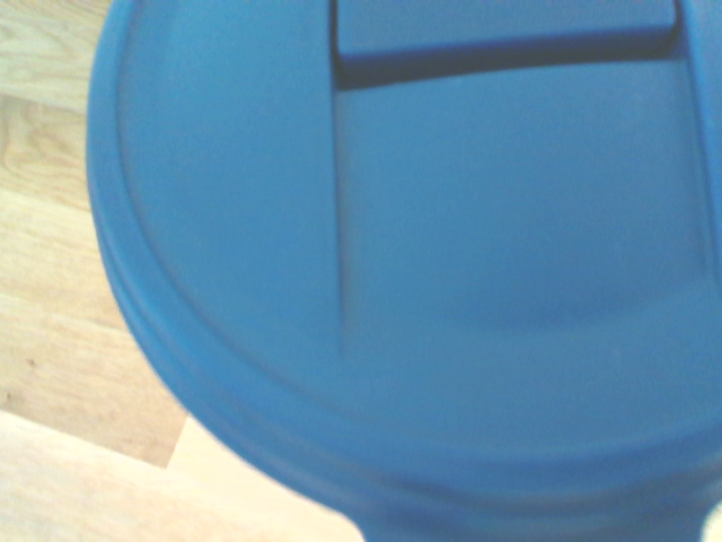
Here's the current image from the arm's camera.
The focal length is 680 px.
In this image, the depth of the point at (243, 514) is roughly twenty-nine centimetres.
The z-distance from the camera to the point at (27, 134) is thirty-five centimetres.
The point at (11, 449) appears at a camera distance of thirty centimetres.
